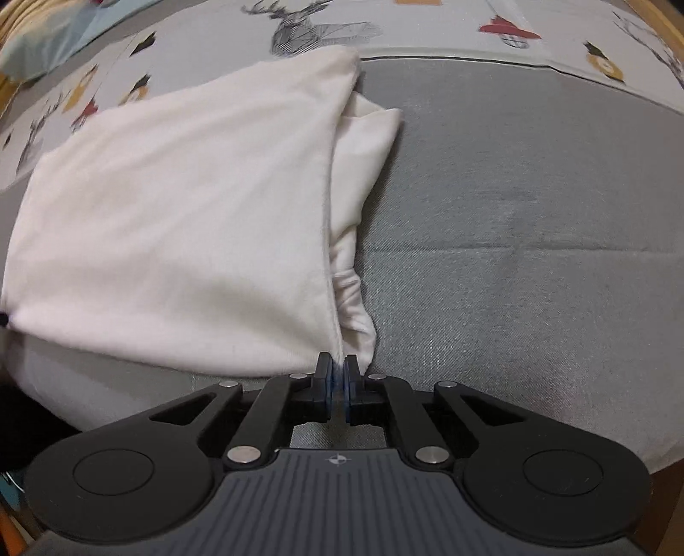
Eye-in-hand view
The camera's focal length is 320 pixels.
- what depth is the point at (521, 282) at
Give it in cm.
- 18.4 centimeters.
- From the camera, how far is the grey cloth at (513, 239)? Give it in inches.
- 7.5 inches.
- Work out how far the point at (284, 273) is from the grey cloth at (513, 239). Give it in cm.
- 14.9 centimeters.
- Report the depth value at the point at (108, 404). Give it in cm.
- 21.5 centimeters.
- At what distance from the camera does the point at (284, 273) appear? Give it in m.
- 0.166 meters.
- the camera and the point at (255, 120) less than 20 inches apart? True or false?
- True.
